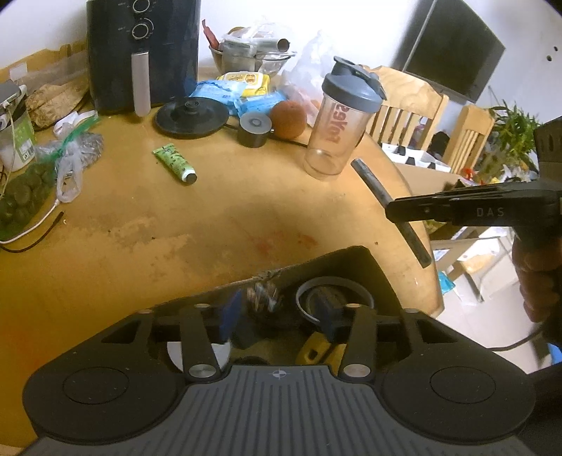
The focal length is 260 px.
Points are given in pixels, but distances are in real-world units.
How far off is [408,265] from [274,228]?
0.174 metres

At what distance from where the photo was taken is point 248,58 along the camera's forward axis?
0.423 metres

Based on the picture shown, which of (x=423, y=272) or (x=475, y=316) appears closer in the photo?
(x=423, y=272)

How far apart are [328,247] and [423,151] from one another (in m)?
0.510

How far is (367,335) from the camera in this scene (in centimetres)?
7.7

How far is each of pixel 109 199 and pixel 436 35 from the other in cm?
109.3

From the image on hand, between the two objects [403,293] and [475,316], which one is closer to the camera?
[403,293]

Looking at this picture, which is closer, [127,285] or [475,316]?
[127,285]

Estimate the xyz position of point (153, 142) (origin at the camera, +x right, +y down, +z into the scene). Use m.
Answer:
(-0.218, -0.158, 0.394)

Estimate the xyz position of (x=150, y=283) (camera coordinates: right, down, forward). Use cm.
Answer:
(-13.9, 5.1, 25.2)

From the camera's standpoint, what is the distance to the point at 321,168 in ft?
1.195

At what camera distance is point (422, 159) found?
59.2 centimetres

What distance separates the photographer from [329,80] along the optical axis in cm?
27.9

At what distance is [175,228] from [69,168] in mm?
220

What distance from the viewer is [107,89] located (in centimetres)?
35.8

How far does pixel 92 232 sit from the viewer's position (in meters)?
0.278

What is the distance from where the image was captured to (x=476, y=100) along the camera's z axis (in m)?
0.812
